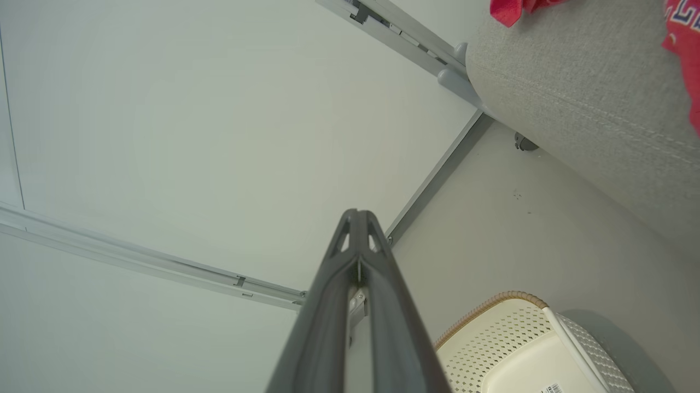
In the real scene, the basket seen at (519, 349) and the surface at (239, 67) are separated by 86 cm, point to point.
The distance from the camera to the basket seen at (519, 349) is 47 cm.
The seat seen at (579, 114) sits 23 cm from the camera.
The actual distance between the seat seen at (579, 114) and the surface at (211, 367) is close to 107 cm.
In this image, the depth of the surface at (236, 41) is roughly 64 cm.
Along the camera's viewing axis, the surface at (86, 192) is 83 cm out.
